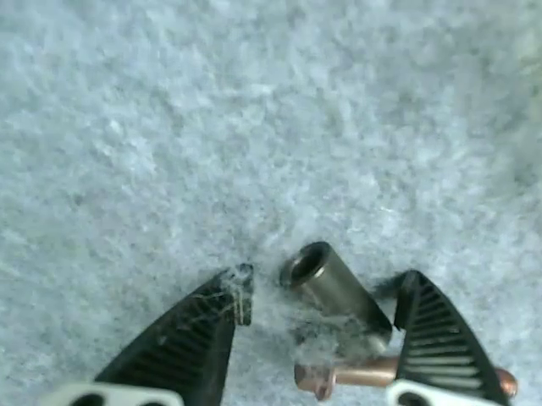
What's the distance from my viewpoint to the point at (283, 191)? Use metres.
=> Estimated at 0.10 m.
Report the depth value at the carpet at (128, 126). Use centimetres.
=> The camera is 10 cm from the carpet at (128, 126).
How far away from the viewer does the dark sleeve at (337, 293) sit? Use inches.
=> Depth: 4 in.
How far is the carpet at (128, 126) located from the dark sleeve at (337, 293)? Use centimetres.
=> About 7 cm, straight-line.
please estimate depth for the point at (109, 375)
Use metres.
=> The camera is 0.08 m from the point at (109, 375).
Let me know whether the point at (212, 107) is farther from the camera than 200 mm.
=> Nope.
